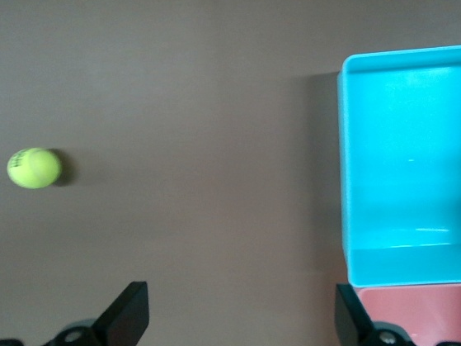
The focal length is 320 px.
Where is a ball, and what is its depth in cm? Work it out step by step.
Pixel: (34, 168)
Edge pixels: (34, 148), (34, 188)
Size in pixels = 188 - 148 = 40 px
Real size ≈ 6.2 cm
Distance from the camera = focal length × real size / size in pixels = 320 × 6.2 / 40 = 49.6 cm
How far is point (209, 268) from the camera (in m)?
0.562
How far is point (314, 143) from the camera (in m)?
0.508
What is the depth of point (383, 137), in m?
0.505
